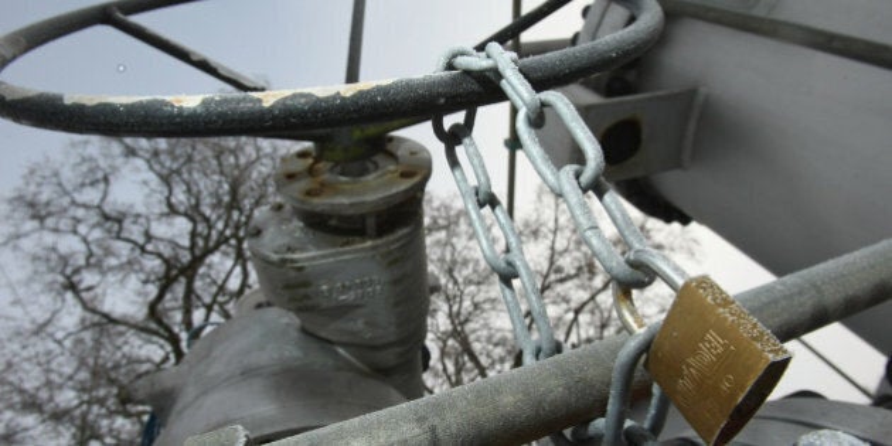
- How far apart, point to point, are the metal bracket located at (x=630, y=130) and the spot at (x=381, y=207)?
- 317 millimetres.
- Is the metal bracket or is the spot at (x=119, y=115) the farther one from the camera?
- The metal bracket.
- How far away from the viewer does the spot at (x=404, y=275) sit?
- 931 millimetres.
